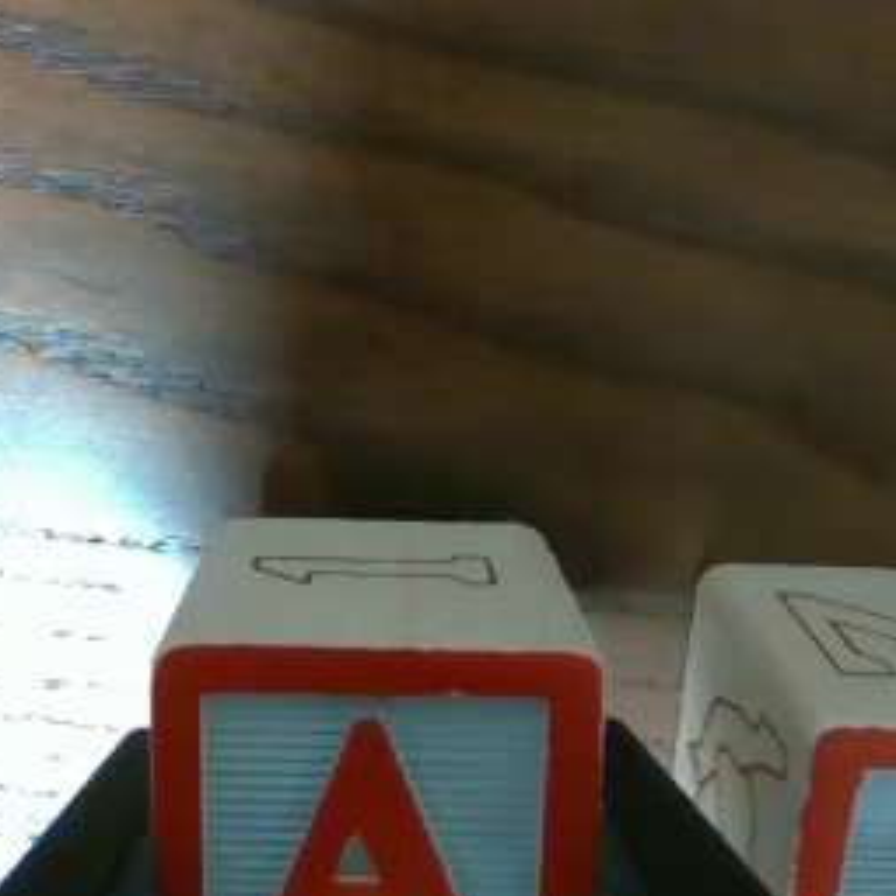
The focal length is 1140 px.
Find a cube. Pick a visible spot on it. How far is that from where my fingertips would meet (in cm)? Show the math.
Where the fingertips would meet: at (354, 813), depth ≈ 9.5 cm
Cube: at (379, 663), depth ≈ 7.4 cm
Ahead = object depth - fingertip depth = 7.4 - 9.5 = -2.1 cm
Right of the fingertips ≈ 0.2 cm
Down from the fingertips ≈ -1.8 cm
Distance = √(ahead² + right² + down²) = √((-2.1)² + 0.2² + (-1.8)²) = 2.8 cm
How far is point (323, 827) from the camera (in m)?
0.075
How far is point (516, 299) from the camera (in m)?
0.107
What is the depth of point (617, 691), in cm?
11.7
